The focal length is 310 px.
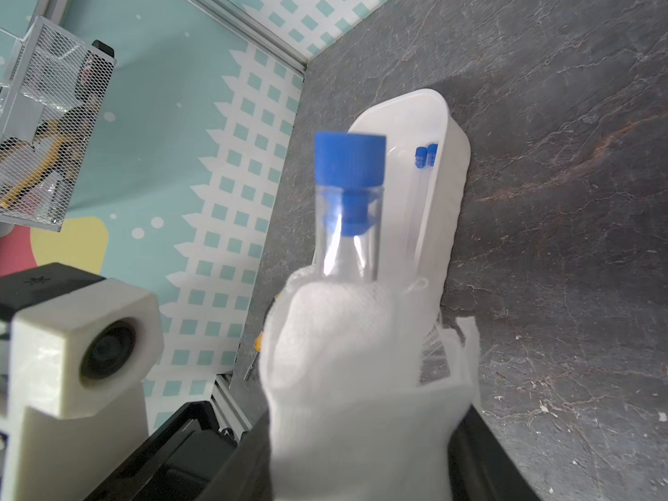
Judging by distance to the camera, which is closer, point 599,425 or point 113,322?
point 113,322

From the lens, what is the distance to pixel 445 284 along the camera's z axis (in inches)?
11.96

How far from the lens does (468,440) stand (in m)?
0.069

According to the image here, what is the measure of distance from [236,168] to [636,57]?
2.278 feet

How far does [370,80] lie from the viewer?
0.498m

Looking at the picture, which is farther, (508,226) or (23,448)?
(508,226)

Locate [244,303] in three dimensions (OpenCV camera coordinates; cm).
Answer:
(-21.0, 11.7, 76.7)

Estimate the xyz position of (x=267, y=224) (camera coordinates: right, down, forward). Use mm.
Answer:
(-161, -63, 787)

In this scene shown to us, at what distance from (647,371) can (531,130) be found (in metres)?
0.195

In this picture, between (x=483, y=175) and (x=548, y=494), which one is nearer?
(x=548, y=494)

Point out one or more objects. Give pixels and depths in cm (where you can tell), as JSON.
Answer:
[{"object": "white tray", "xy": [408, 114], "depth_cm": 33.5}, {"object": "cloth", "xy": [350, 357]}]

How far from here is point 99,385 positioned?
108mm

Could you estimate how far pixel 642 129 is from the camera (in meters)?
0.198

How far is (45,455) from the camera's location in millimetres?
109

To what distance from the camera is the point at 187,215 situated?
68.7 centimetres

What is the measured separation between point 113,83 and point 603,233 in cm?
77.1

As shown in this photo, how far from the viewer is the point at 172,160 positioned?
66.5 centimetres

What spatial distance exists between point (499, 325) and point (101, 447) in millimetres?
262
